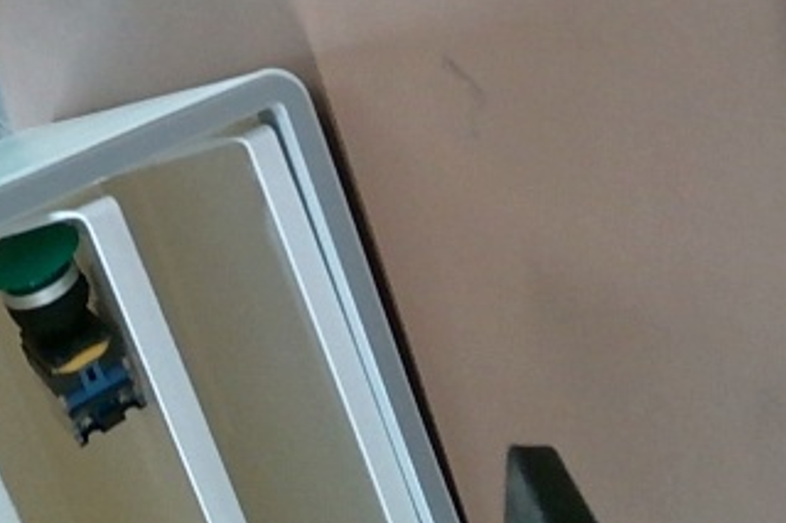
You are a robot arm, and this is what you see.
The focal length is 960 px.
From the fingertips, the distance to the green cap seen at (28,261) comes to 0.183 meters.
